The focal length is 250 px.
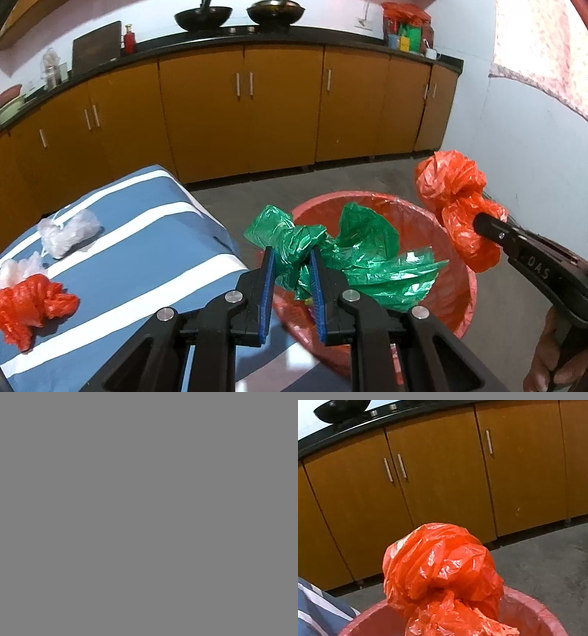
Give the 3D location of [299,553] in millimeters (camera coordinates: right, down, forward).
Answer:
(-713, 140, 1093)

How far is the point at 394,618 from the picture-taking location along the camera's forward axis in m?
0.316

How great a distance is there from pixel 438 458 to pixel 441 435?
0.100 m

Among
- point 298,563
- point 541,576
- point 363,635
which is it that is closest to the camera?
point 363,635

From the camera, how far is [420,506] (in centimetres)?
112.1

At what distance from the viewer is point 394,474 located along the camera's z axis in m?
1.050

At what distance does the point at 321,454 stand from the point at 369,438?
219mm

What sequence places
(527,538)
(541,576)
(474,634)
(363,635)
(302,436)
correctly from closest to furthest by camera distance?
(474,634) → (363,635) → (541,576) → (527,538) → (302,436)

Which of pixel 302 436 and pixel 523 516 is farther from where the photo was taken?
pixel 302 436

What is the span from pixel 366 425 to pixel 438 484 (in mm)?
402

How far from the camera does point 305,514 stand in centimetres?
103.9

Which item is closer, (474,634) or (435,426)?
(474,634)

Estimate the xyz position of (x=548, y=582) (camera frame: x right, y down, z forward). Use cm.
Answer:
(43.8, 25.6, 95.3)

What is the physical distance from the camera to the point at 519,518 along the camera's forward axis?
1.218 m

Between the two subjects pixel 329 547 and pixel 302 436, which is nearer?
pixel 329 547

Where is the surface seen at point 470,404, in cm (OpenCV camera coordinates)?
(10.7, -48.4, 98.7)

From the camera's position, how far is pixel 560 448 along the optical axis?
1099 millimetres

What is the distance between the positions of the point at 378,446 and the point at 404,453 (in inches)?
4.58

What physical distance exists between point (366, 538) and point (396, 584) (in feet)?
3.477

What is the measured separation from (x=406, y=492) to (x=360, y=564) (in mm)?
420

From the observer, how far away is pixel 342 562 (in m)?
1.155

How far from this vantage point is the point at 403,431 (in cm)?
99.2

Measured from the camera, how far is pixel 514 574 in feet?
3.475
